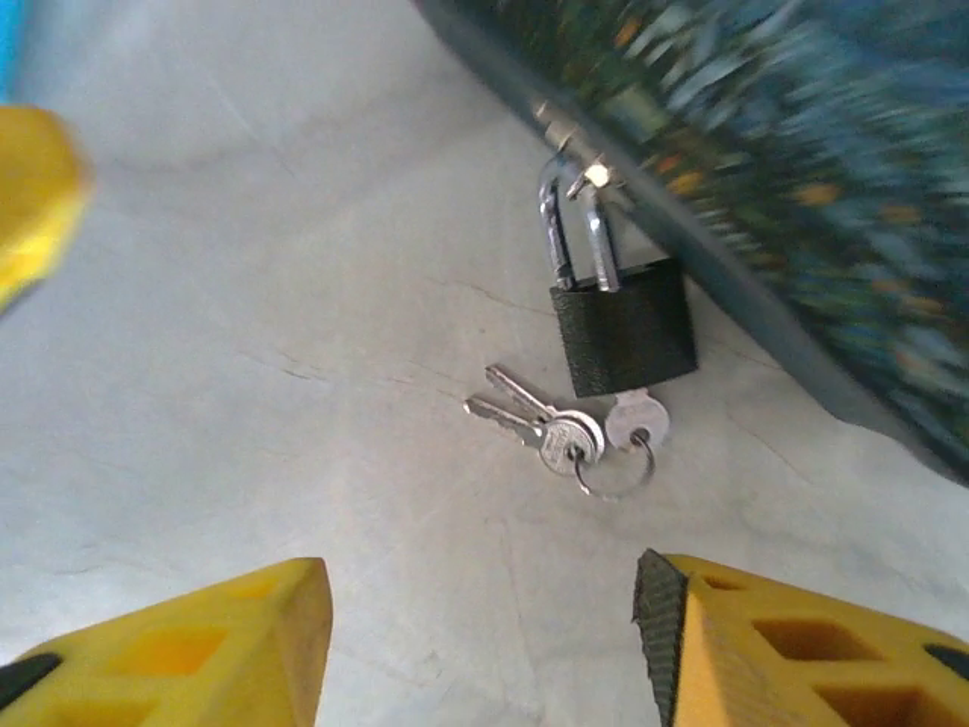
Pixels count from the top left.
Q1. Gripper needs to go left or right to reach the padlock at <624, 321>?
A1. Right

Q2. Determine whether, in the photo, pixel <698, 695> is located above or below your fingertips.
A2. Below

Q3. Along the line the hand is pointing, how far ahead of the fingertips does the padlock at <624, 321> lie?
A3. ~6.4cm

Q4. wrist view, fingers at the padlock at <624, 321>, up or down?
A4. Up

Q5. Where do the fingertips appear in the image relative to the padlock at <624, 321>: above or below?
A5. Below

